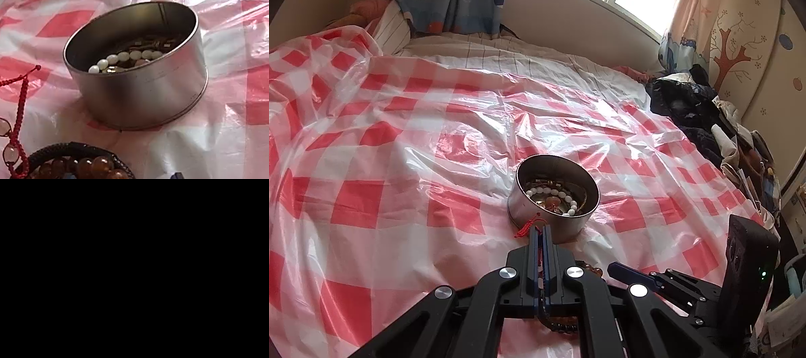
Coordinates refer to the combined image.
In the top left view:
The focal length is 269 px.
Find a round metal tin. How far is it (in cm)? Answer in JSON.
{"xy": [143, 94], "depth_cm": 16.0}
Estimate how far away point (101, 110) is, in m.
0.183
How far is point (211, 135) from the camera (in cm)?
14.7
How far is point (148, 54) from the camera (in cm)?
21.3
